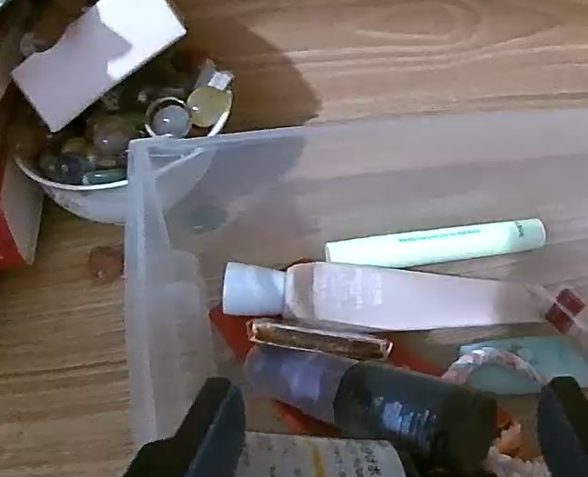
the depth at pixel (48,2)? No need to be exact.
0.19 m.

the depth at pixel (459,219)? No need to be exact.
0.26 m.

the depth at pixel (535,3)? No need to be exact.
0.31 m.

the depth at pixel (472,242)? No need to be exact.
0.25 m.

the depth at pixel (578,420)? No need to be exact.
0.09 m.

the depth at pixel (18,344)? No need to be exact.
0.23 m.

